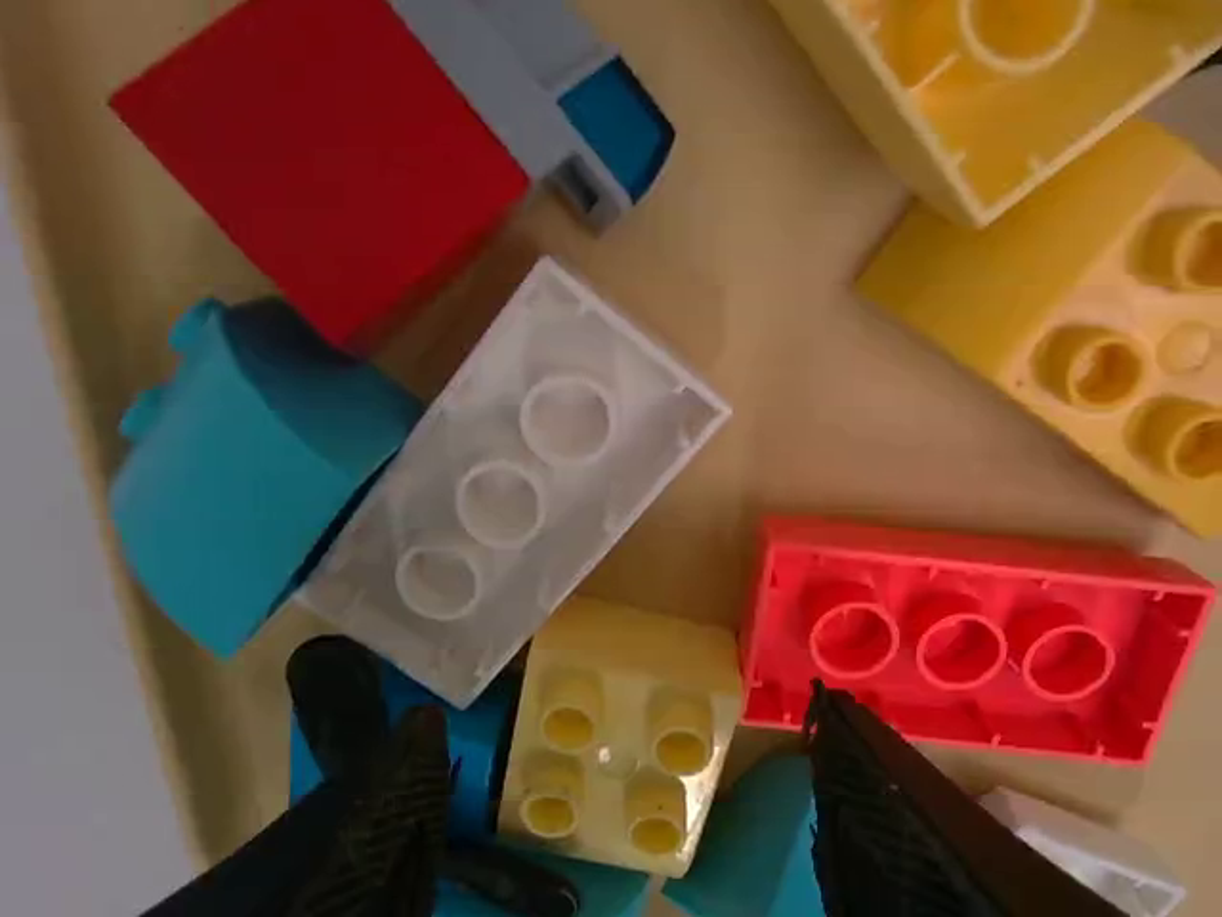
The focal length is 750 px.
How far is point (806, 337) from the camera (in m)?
0.11
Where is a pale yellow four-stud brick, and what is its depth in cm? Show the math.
Pixel: (623, 738)
Endpoints: (592, 863), (650, 613)
Apparent size = √((650 - 592)² + (863 - 613)²) = 257 px
Actual size ≈ 4.1 cm
Distance = focal length · actual size / apparent size = 750 · 4.1 / 257 = 12.0 cm
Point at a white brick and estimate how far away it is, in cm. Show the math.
Pixel: (516, 478)
Endpoints: (415, 426), (598, 563)
Apparent size = √((598 - 415)² + (563 - 426)²) = 229 px
Actual size ≈ 3.3 cm
Distance = focal length · actual size / apparent size = 750 · 3.3 / 229 = 10.8 cm
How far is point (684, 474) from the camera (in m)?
0.12
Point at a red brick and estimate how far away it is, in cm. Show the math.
Pixel: (957, 639)
Endpoints: (965, 746), (986, 537)
Apparent size = √((986 - 965)² + (746 - 537)²) = 210 px
Actual size ≈ 3.3 cm
Distance = focal length · actual size / apparent size = 750 · 3.3 / 210 = 11.8 cm
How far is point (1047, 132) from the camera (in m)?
0.08
